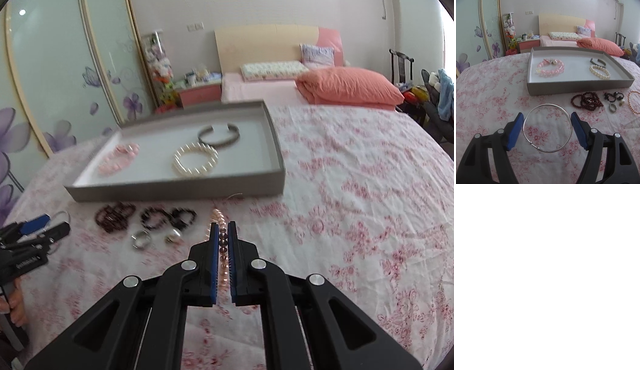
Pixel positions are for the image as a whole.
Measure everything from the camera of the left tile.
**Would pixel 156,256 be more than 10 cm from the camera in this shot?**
yes

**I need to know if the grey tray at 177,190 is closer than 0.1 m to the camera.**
no

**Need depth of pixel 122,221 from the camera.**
about 19.6 cm

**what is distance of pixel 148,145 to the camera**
about 32.2 cm

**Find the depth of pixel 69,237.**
about 18.9 cm

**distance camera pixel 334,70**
about 89.8 cm

